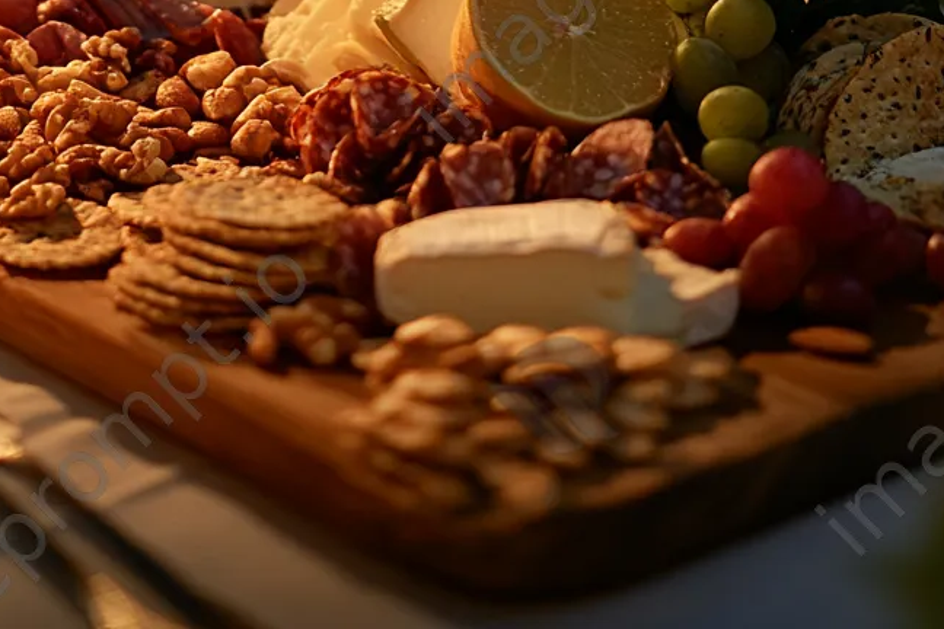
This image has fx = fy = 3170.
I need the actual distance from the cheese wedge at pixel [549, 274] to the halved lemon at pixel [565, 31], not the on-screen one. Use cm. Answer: Around 12.5 centimetres, point to point.
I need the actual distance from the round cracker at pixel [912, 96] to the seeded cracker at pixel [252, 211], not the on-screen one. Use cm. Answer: Around 21.8 centimetres, point to point.
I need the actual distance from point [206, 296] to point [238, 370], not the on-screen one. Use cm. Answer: Around 2.7 centimetres, point to point.
